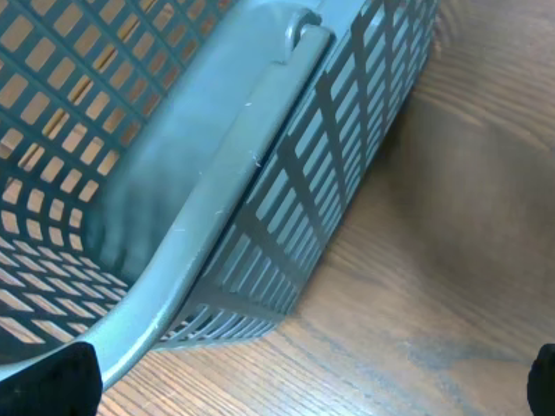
[request] Estimate the straight-line distance from the gripper tips to the grey basket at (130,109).
[reply] About 0.411 m
